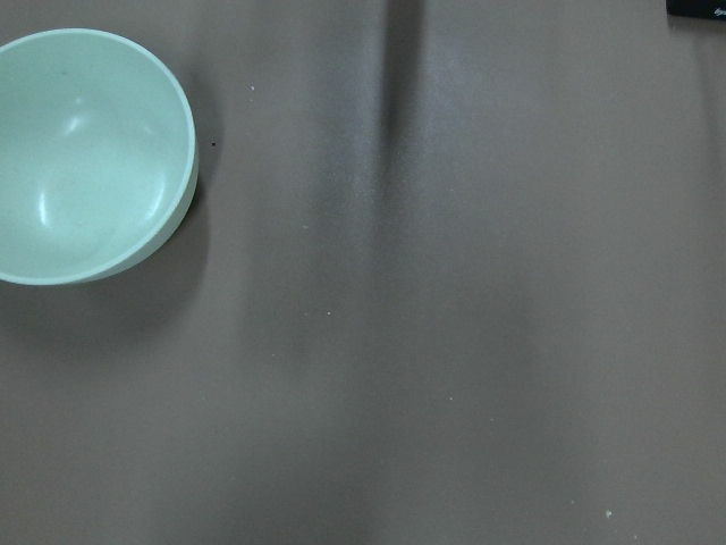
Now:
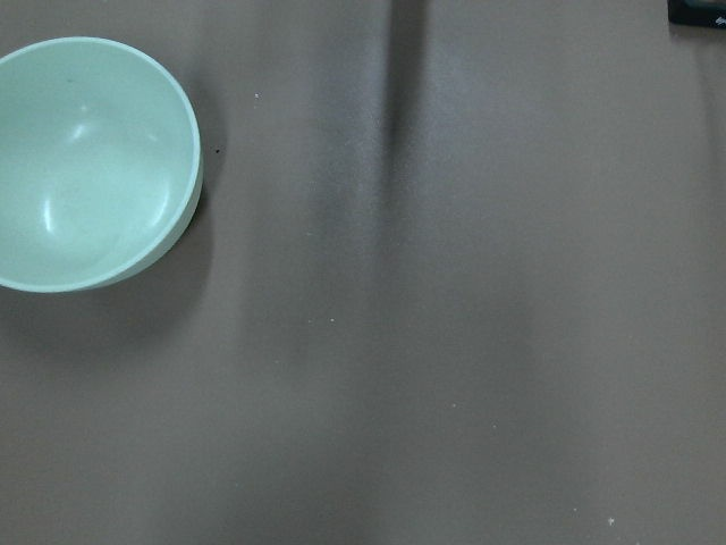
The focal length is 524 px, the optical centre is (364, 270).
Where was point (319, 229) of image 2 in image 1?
[315, 222]
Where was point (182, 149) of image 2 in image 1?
[177, 141]
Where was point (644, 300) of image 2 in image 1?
[642, 292]
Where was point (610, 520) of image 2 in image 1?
[608, 513]
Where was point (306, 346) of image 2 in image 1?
[303, 340]
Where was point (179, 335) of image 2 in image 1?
[175, 328]
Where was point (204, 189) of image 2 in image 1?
[200, 181]
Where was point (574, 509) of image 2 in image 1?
[571, 501]
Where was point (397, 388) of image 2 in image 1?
[394, 381]
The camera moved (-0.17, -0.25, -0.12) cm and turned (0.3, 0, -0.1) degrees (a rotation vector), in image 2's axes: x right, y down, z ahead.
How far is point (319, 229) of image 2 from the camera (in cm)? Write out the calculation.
Match in image 1: (315, 222)
Lens distortion: small
Corrected for the turn = (315, 222) rotated by (-0.3, 0, 0.1) degrees = (315, 225)
Disparity in x = 315 - 319 = -4 px, too small to triangulate
Depth by eye: about 31.0 cm
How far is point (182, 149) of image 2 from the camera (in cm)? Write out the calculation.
Match in image 1: (177, 141)
Lens distortion: small
Corrected for the turn = (177, 141) rotated by (-0.3, 0, 0.1) degrees = (177, 144)
Disparity in x = 177 - 182 = -5 px, too small to triangulate
Depth by eye: about 29.5 cm
